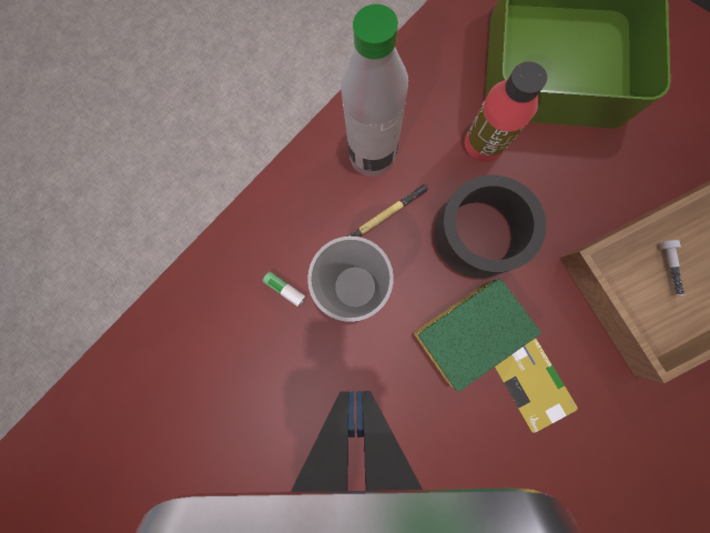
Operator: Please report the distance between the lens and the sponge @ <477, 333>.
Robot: About 11.9 inches
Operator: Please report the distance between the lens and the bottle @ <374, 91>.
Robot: About 9.3 inches
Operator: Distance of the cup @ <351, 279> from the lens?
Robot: About 13.7 inches
